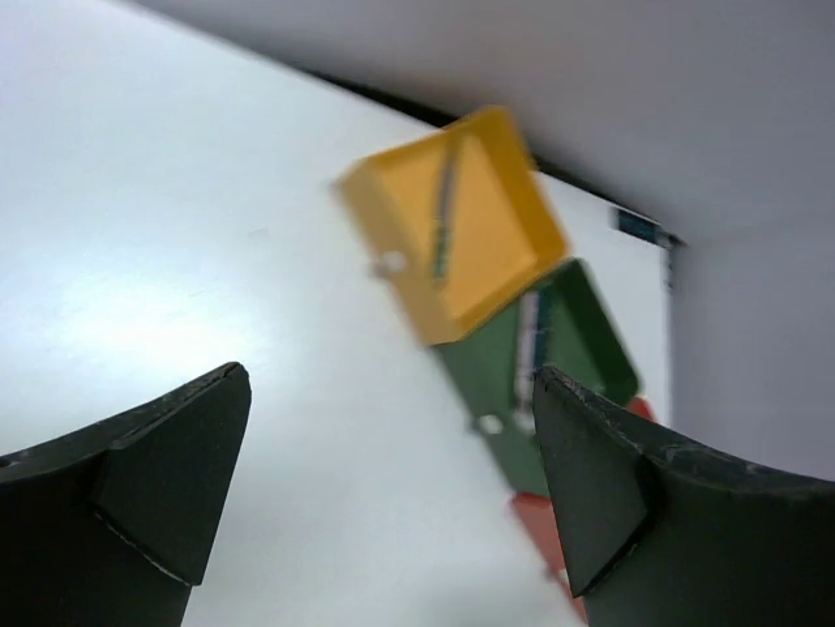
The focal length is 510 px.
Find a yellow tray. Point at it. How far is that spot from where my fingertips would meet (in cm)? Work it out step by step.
Where the fingertips would meet: at (389, 376), depth ≈ 14.9 cm
Yellow tray: at (509, 242), depth ≈ 59.4 cm
Forward = object depth - fingertip depth = 59.4 - 14.9 = 44.5 cm
Right of the fingertips ≈ 12.3 cm
Down from the fingertips ≈ -10.5 cm
Straight-line distance = sqrt(forward^2 + right^2 + down^2) = sqrt(44.5^2 + 12.3^2 + (-10.5)^2) = 47.3 cm
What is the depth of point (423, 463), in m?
0.504
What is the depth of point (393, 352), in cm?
50.3
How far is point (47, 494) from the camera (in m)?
0.068
